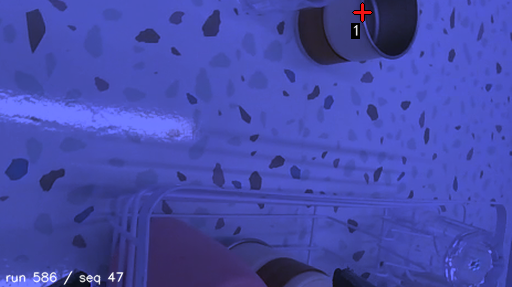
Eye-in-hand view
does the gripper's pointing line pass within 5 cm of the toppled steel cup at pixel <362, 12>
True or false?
false
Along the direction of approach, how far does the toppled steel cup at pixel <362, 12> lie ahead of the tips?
24.8 cm
